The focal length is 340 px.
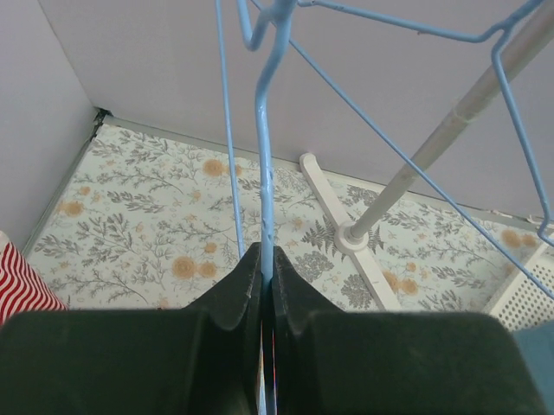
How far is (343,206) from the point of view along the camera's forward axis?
0.66 meters

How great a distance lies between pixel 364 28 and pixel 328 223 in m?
0.33

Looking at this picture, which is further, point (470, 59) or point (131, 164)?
point (131, 164)

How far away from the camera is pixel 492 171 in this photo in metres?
0.61

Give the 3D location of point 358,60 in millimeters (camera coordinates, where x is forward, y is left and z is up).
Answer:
(477, -125, 213)

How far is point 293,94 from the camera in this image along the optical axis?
0.56 meters

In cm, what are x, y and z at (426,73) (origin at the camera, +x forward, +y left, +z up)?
(47.2, -21.9, 19.2)

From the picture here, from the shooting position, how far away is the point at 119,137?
66.5 cm

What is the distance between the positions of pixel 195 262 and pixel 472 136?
1.658 ft

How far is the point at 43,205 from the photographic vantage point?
61.0 centimetres

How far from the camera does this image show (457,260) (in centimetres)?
64.2

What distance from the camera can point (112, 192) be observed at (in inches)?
24.19

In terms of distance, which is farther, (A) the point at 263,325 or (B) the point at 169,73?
(B) the point at 169,73

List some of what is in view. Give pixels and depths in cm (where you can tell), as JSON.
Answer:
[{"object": "pole", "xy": [433, 147], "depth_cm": 34.3}, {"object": "hanger", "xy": [261, 147]}]

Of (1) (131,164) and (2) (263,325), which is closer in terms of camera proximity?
(2) (263,325)

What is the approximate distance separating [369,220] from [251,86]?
289mm

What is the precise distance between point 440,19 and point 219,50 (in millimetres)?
297

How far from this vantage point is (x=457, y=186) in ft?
2.19
